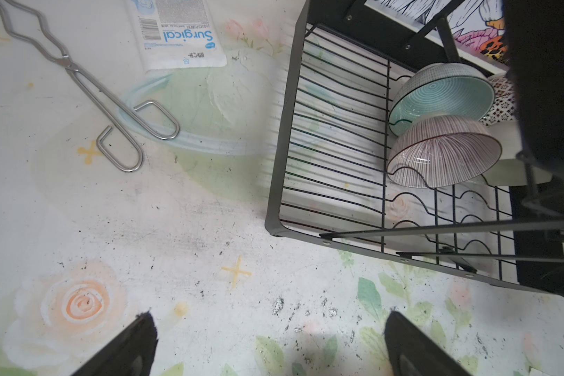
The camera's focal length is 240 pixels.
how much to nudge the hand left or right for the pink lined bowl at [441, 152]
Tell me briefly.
Around 23.0 centimetres right.
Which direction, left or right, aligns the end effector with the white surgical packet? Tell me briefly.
Going by the photo, left.
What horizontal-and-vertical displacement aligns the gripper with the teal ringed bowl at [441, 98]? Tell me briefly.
Correction is 23.7 centimetres right and 5.4 centimetres up.
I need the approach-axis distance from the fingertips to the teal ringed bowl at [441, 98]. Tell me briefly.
I'd say 28.0 centimetres.
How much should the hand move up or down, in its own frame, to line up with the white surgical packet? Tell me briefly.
12.3 centimetres up.
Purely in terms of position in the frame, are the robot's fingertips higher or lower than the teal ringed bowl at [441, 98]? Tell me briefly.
The robot's fingertips are lower in the frame.
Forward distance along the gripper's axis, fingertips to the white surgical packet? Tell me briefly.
Around 27.1 centimetres to go.
